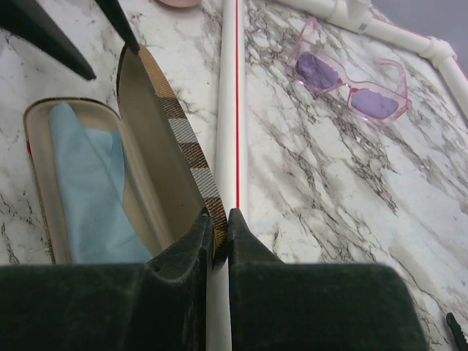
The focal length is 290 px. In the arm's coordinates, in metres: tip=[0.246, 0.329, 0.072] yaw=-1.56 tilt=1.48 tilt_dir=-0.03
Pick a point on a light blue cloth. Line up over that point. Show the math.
Light blue cloth: at (88, 153)
Where the gripper would land: (199, 253)
Error right in the image ≈ -0.083 m
Error up in the image ≈ 0.056 m
Image right, in the arm's axes = (cos(yaw), sin(yaw)) = (cos(-1.56), sin(-1.56)) = (0.011, -1.000)
Image up, in the arm's axes = (-sin(yaw), cos(yaw)) = (1.000, 0.011)
Move = error right × image right + error up × image up = -0.083 × (0.011, -1.000) + 0.056 × (1.000, 0.011) = (0.055, 0.084) m
Goal = tip + move = (0.246, 0.329) + (0.055, 0.084) = (0.301, 0.413) m
Distance to move = √(0.055² + 0.084²) = 0.100 m
Lined up before the move (within 0.02 m)? 0.100 ≥ 0.02, so no
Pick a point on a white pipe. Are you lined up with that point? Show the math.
White pipe: at (231, 139)
Where the gripper would land: (199, 253)
Error right in the image ≈ 0.013 m
Error up in the image ≈ 0.082 m
Image right, in the arm's axes = (cos(yaw), sin(yaw)) = (cos(-1.56), sin(-1.56)) = (0.011, -1.000)
Image up, in the arm's axes = (-sin(yaw), cos(yaw)) = (1.000, 0.011)
Move = error right × image right + error up × image up = 0.013 × (0.011, -1.000) + 0.082 × (1.000, 0.011) = (0.082, -0.012) m
Goal = tip + move = (0.246, 0.329) + (0.082, -0.012) = (0.328, 0.317) m
Distance to move = √(0.082² + (-0.012)²) = 0.083 m
Lined up (within 0.02 m)? 0.083 ≥ 0.02, so no
